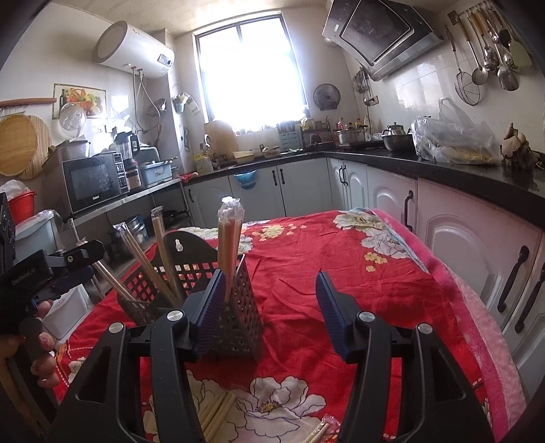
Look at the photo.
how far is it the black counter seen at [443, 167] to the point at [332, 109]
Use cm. 196.3
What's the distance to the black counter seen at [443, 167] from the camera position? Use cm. 29.9
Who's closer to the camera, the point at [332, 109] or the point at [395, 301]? point at [395, 301]
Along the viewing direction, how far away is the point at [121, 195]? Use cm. 101.8
